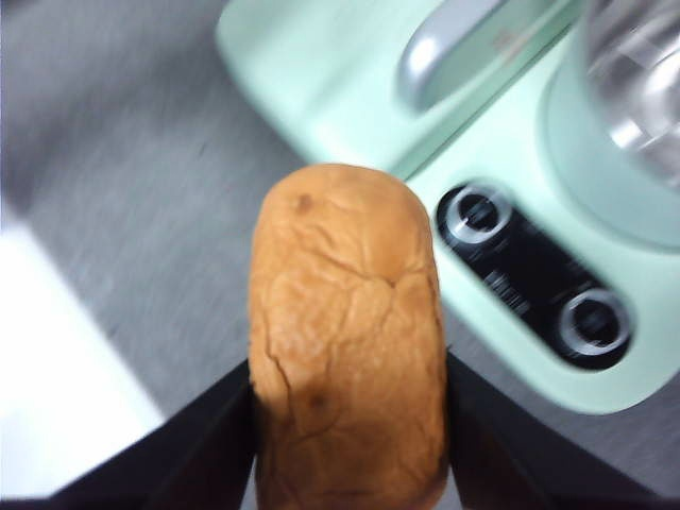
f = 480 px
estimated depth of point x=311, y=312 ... 0.102 meters
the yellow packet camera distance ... no yellow packet in view
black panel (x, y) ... x=537, y=278
